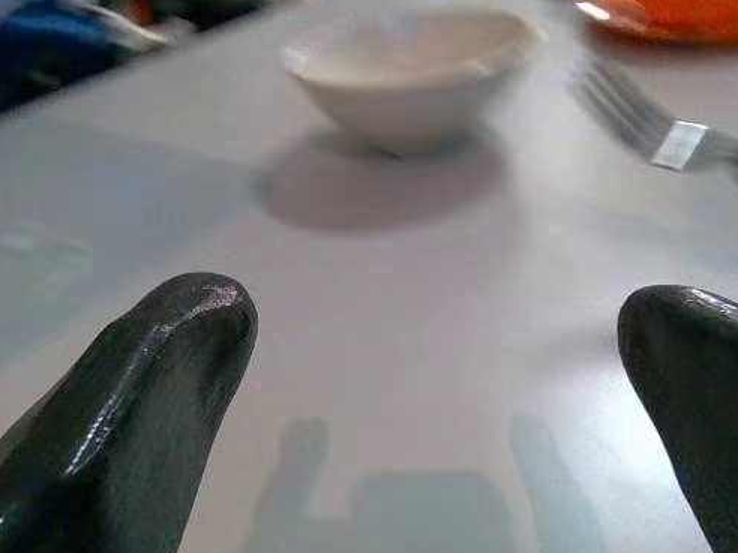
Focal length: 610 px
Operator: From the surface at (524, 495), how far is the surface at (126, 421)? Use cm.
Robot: 15.6 cm.
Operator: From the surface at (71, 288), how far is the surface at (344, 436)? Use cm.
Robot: 18.6 cm.
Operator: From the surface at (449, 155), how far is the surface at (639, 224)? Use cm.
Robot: 12.8 cm.
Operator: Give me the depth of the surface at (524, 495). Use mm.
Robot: 192 mm.
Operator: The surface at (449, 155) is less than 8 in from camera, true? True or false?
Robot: False.
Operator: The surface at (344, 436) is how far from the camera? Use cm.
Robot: 22.1 cm.
